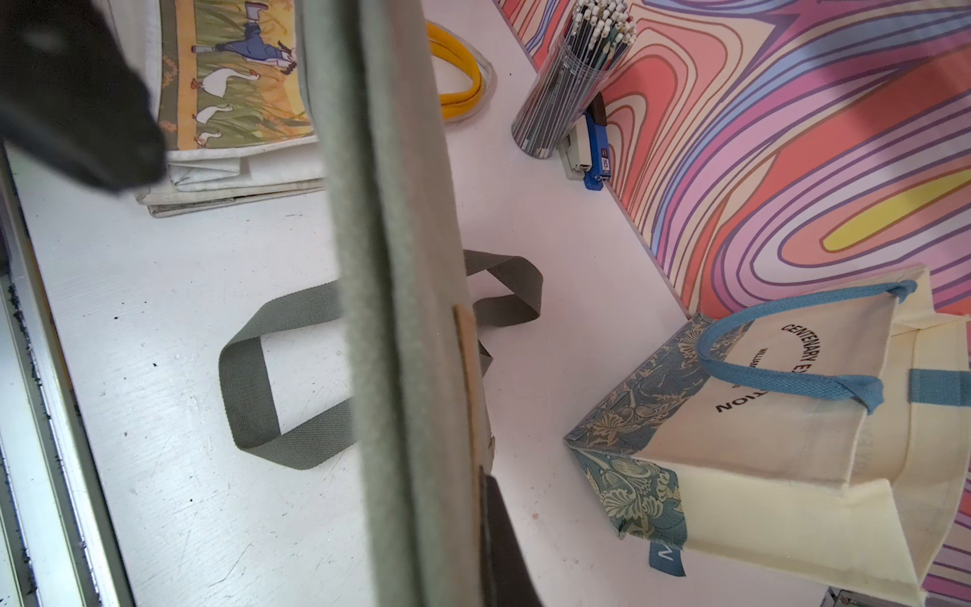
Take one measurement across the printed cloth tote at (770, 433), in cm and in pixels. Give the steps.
Actual size ≈ 26.9 cm
Edge pixels: (740, 559), (805, 295)
Size in pixels = √((805 - 740)² + (559 - 295)²) = 272 px
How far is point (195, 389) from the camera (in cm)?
31.9
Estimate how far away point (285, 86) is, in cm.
41.0
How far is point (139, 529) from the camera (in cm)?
27.8
